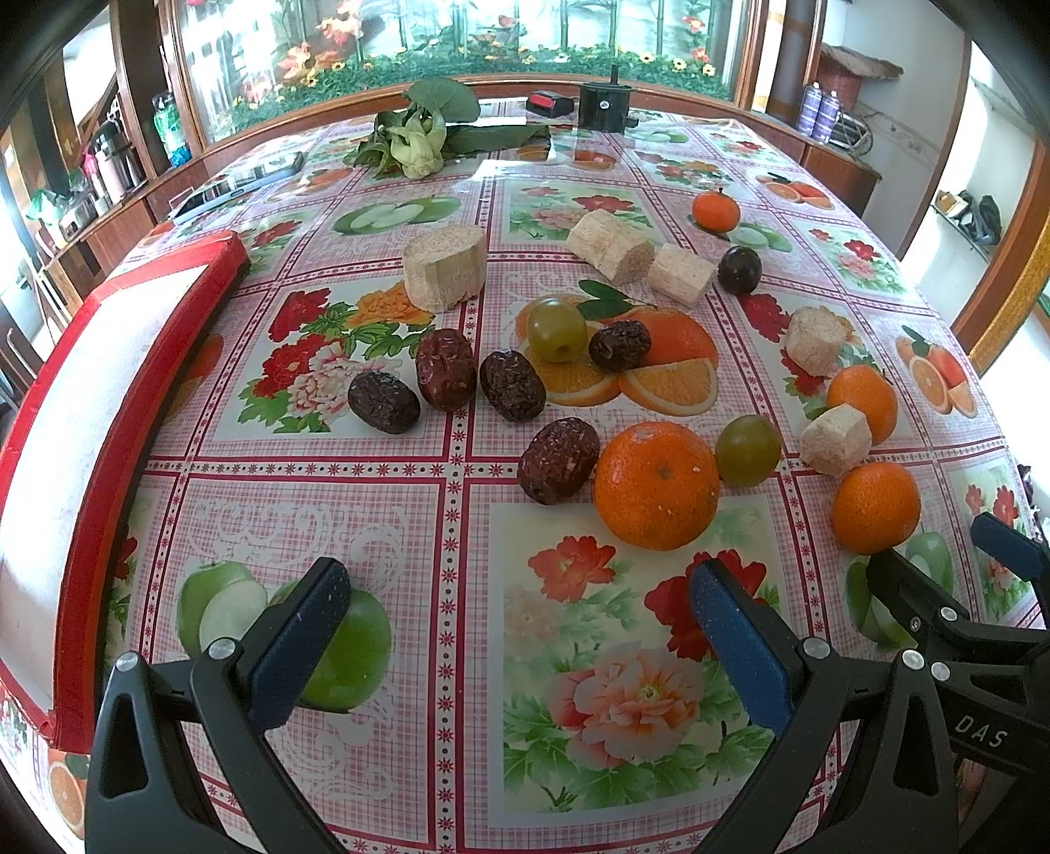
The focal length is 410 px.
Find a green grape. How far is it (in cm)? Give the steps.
Position in the image: (556, 324)
Opposite edges: (527, 329), (587, 329)
Apparent size = 587 − 527 = 60 px
Physical size ≈ 2.2 cm
Distance from the camera = focal length × physical size ÷ apparent size = 410 × 2.2 ÷ 60 = 15.0 cm
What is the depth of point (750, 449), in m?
0.11
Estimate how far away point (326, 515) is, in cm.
12.0
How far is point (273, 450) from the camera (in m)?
0.13
